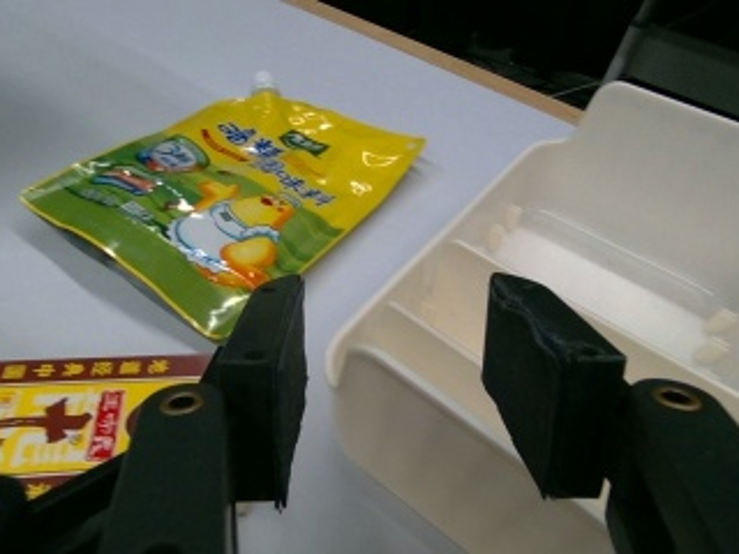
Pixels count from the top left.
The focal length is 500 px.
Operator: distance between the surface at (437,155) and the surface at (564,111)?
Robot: about 166 mm
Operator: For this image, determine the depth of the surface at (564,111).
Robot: about 458 mm
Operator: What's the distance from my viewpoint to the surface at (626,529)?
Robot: about 69 mm
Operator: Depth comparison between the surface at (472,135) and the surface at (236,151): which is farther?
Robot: the surface at (472,135)
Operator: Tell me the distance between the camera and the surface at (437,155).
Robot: about 368 mm
